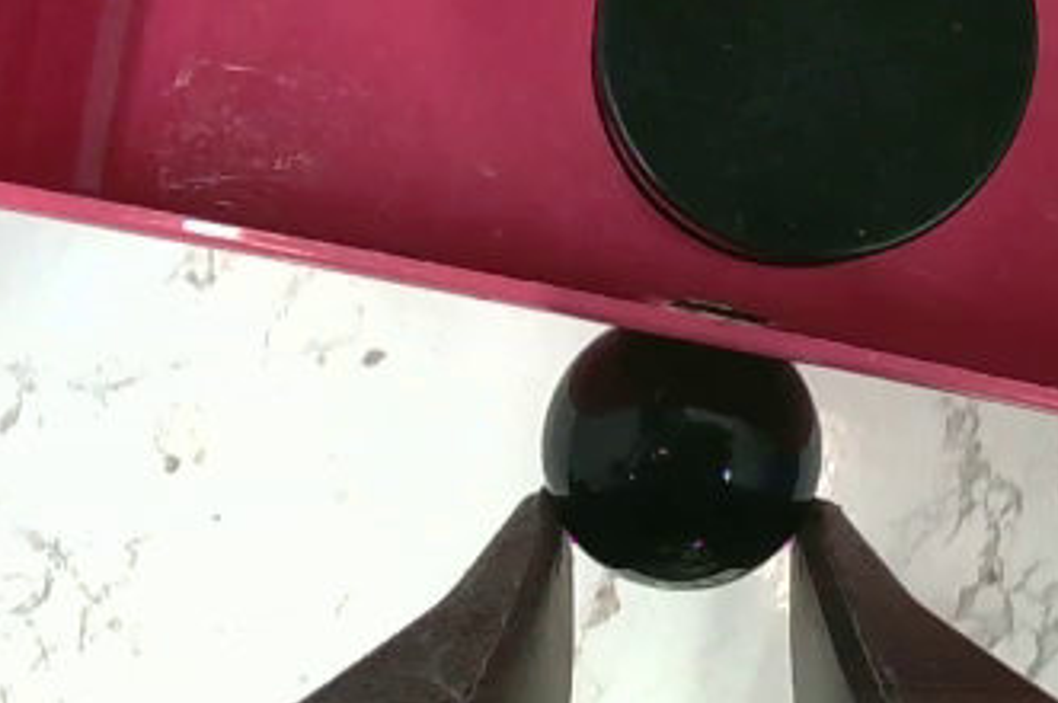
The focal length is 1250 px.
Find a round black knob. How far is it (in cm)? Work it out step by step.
Location: (682, 448)
Edge pixels: (546, 438), (812, 491)
Size in the image = √((812 − 546)² + (491 − 438)²) = 271 px
True size ≈ 3.0 cm
Distance = focal length × true size / size in the image = 1250 × 3.0 / 271 = 13.8 cm
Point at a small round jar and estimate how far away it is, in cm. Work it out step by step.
Location: (816, 39)
Edge pixels: (596, 38), (1037, 38)
Size in the image = 1037 − 596 = 441 px
True size ≈ 4.5 cm
Distance = focal length × true size / size in the image = 1250 × 4.5 / 441 = 12.8 cm
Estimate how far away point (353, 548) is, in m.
0.234
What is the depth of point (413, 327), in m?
0.231
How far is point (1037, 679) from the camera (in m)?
0.244
